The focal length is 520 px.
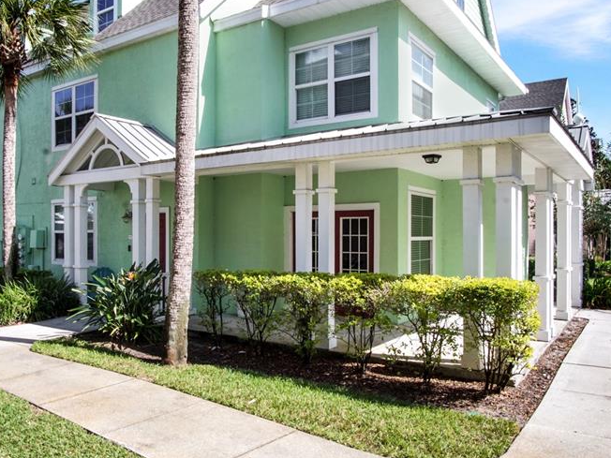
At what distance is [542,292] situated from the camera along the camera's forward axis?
921 cm

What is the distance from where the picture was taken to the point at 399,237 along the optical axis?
1017 cm

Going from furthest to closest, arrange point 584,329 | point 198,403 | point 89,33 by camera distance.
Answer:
point 89,33
point 584,329
point 198,403

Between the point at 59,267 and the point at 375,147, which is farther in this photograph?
the point at 59,267

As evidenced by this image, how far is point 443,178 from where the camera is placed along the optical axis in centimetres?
1232

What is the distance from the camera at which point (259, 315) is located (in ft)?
26.6

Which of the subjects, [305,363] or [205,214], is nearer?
[305,363]

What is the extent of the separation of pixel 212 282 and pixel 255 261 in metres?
2.50

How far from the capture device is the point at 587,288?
13796 mm

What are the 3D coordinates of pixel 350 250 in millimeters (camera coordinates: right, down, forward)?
(919, 445, 11105)

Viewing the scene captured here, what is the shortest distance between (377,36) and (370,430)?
762 cm

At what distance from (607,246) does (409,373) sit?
27.7m

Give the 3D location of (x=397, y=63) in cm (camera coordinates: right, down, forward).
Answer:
(174, -316, 995)

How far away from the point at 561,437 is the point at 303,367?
3452 millimetres

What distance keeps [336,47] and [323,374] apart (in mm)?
6767

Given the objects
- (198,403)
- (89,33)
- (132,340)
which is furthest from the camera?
(89,33)

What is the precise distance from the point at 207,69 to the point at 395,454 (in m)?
9.31

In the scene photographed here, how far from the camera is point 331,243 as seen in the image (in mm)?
8420

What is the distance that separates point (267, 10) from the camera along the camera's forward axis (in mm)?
10753

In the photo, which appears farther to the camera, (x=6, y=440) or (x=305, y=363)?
(x=305, y=363)

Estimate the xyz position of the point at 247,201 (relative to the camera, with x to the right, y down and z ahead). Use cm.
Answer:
(-124, -59, 1110)

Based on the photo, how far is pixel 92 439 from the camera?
4.79 m

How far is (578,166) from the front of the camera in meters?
9.16
